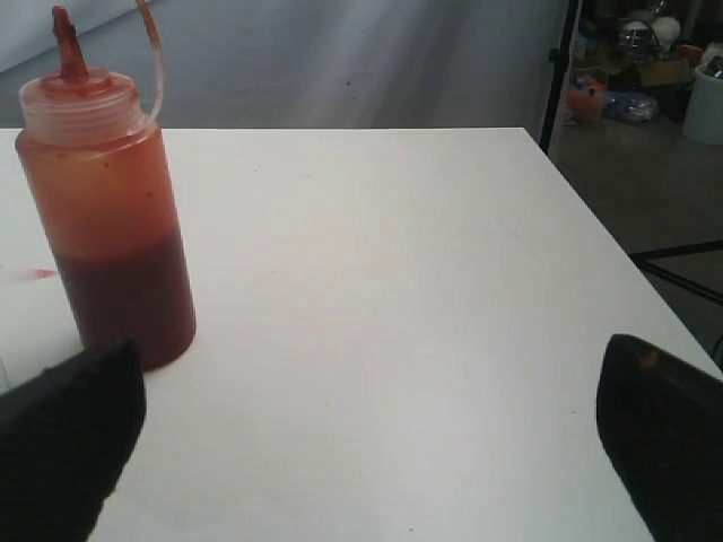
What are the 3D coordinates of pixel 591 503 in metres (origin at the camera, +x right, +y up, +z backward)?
(0.116, -0.128, -0.283)

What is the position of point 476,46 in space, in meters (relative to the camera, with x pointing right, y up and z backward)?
(0.241, 0.425, -1.176)

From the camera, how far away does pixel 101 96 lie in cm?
27.1

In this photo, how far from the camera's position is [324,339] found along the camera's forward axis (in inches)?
14.81

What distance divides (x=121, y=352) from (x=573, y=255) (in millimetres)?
424

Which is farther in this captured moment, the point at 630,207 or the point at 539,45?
the point at 630,207

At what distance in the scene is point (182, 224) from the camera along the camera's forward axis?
494mm

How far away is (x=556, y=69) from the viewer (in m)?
1.196

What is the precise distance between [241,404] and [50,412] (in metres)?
0.249

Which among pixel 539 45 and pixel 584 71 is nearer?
pixel 539 45

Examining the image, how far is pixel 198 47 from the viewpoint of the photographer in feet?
3.599

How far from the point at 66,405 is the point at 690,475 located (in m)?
0.102

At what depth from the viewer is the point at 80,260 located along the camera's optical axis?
298 millimetres

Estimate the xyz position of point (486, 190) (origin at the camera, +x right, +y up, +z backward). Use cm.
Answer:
(12.7, 6.0, -56.7)

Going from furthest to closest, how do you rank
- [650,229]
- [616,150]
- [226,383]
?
[616,150]
[650,229]
[226,383]

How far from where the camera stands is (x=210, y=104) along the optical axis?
1.163 meters

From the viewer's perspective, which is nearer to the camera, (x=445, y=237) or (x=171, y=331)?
(x=171, y=331)

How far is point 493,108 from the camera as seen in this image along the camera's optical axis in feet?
4.100

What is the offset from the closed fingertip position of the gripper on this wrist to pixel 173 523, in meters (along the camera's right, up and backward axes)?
(-0.091, -0.097, -0.148)

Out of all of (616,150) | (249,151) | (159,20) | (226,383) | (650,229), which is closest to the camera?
(226,383)

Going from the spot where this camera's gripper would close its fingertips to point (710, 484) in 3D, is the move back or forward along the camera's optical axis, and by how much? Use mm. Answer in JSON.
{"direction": "back", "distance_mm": 35}

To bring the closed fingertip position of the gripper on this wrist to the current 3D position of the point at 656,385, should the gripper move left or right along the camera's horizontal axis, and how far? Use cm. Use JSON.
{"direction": "right", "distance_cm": 5.0}

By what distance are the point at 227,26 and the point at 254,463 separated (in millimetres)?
980

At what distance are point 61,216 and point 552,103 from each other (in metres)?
1.148

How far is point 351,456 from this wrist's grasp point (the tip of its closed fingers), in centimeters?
19.7

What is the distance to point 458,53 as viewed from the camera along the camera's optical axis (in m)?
1.178

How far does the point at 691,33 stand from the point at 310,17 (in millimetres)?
2933
